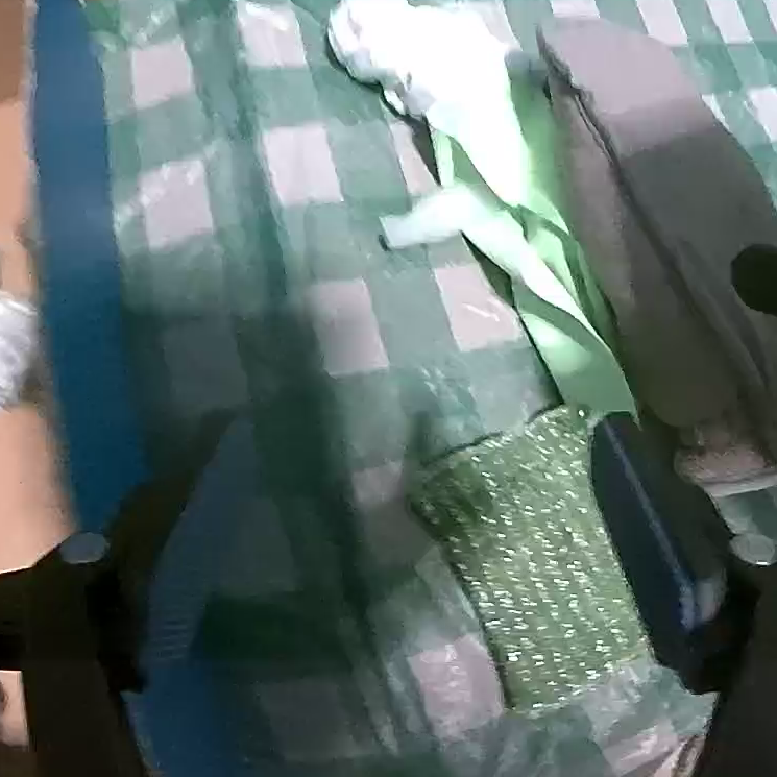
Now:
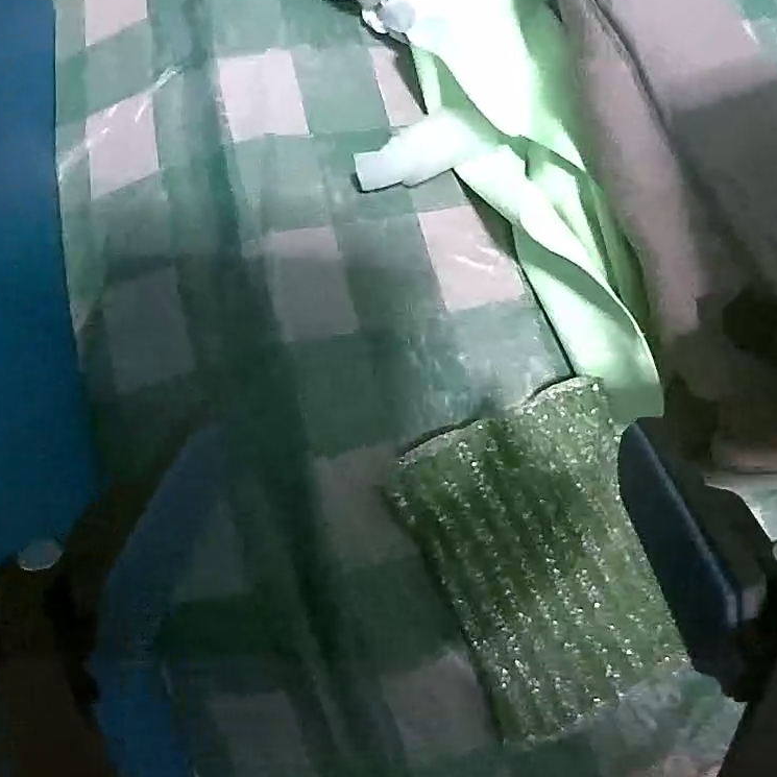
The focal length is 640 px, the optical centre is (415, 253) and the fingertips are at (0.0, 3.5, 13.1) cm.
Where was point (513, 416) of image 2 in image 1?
[514, 437]
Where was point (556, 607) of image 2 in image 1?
[554, 593]
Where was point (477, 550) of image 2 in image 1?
[489, 545]
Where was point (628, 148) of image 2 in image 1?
[606, 217]
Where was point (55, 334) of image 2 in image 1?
[116, 369]
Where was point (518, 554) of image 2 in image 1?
[523, 548]
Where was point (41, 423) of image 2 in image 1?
[105, 449]
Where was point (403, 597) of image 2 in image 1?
[428, 587]
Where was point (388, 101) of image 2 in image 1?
[407, 172]
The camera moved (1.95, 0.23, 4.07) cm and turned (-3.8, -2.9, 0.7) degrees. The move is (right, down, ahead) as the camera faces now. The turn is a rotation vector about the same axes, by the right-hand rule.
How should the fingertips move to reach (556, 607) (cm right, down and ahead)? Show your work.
Same point in image 1: (554, 593)
Lens distortion: large, but it has little effect on this depth
With the camera's turn undone = (554, 593) rotated by (3.8, 2.9, -0.7) degrees = (587, 542)
Shift in y = 542 - 607 = -65 px
Pixels from centre = 542 - 253 = 289 px
Depth = (focal length · move down - pixels from centre · move ahead) / shift = (640 · 0.23 - 289 · 4.07) / (-65) = (147.2 - 1176.23) / (-65) = -1029.03 / (-65) = 15.8 cm
Right of the camera ≈ 4.0 cm
Down from the camera ≈ 10.0 cm
From the fingertips = (right, down, depth) - fingertips = (4.0, 10.0, 15.8) - (0.0, 3.5, 13.1) = (4.0, 6.5, 2.7) cm
Between the fingers? no
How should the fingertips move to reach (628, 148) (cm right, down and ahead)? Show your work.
Same point in image 1: (606, 217)
Lens distortion: too large to triangulate
Depth ≈ 18.2 cm
Right of the camera ≈ 6.3 cm
Down from the camera ≈ -3.1 cm
From the fingertips = (right, down, depth) - fingertips = (6.3, -3.1, 18.2) - (0.0, 3.5, 13.1) = (6.3, -6.6, 5.1) cm
Between the fingers? no
